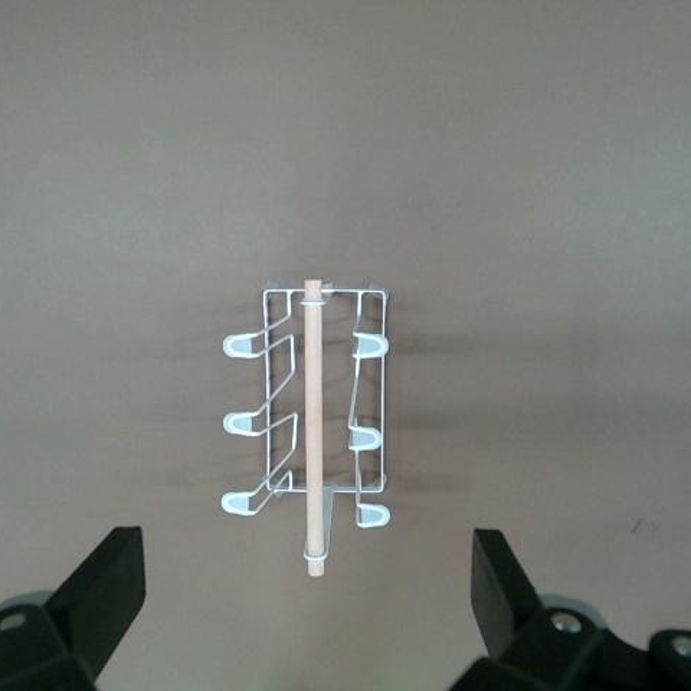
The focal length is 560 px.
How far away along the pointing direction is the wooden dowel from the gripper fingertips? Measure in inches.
about 11.1 inches

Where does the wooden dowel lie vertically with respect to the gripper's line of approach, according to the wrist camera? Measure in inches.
up by 3.5 inches

